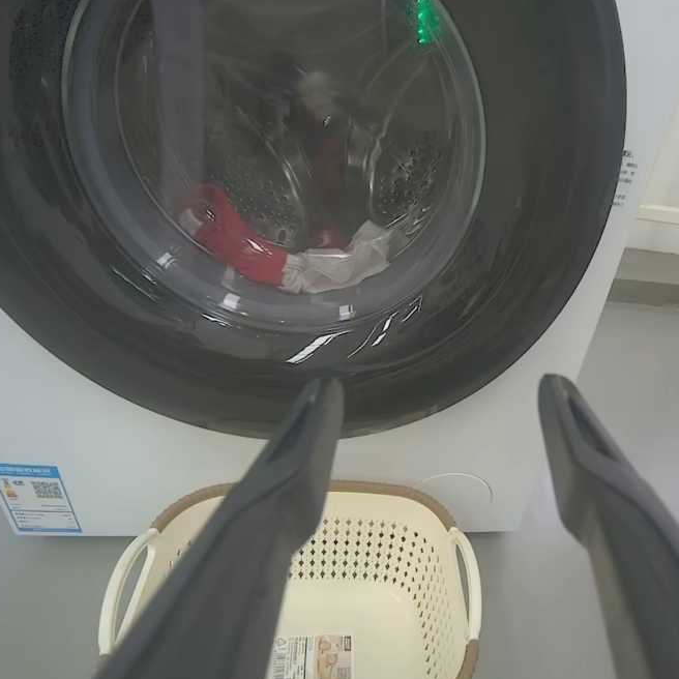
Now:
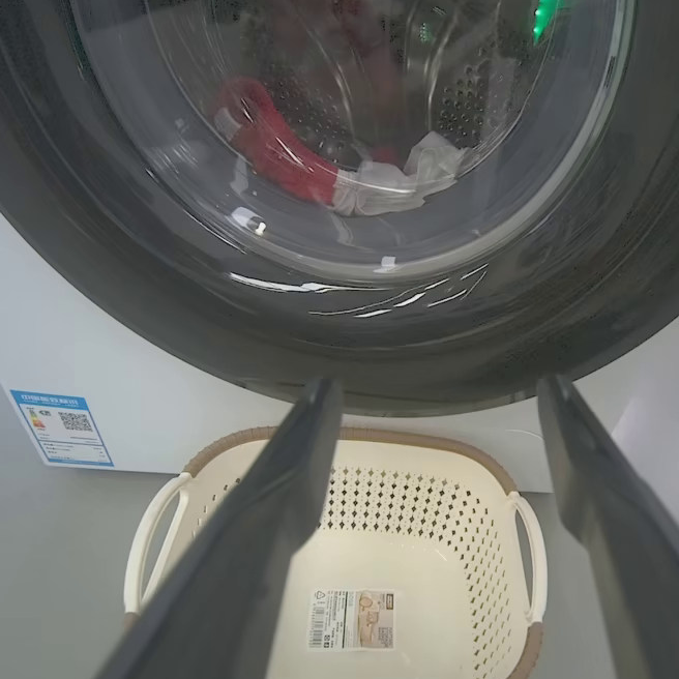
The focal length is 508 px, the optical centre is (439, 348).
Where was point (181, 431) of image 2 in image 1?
[148, 493]
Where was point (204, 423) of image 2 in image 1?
[171, 478]
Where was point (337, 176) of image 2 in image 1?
[287, 260]
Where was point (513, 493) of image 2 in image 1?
[454, 529]
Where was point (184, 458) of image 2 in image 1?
[151, 515]
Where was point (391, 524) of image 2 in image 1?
[348, 570]
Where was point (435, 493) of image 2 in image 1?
[386, 537]
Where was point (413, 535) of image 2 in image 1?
[368, 580]
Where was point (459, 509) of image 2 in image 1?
[409, 551]
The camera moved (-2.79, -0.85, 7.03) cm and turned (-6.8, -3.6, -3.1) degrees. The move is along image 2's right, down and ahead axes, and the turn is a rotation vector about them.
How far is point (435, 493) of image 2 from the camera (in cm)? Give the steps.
In image 1: (386, 537)
Lens distortion: small
With the camera's turn undone = (386, 537) rotated by (6.8, 3.6, 3.1) degrees = (411, 468)
Parallax in y = 468 - 493 = -25 px
Pixels from centre = 468 - 348 = 120 px
Depth = (focal length * move down - pixels from centre * move ahead) / parallax = (508 * (-0.85) - 120 * 7.03) / (-25) = (-431.8 - 843.6) / (-25) = -1275.4 / (-25) = 51.0 cm
